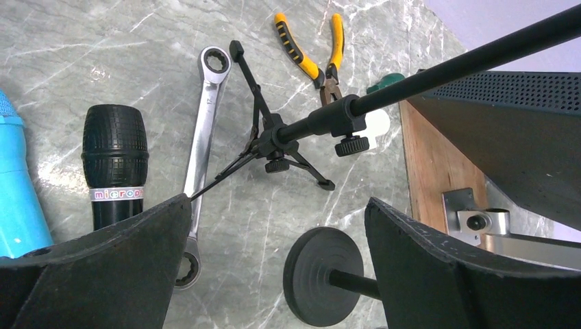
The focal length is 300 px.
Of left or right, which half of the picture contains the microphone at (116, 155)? Left.
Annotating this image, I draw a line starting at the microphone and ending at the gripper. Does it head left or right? Right.
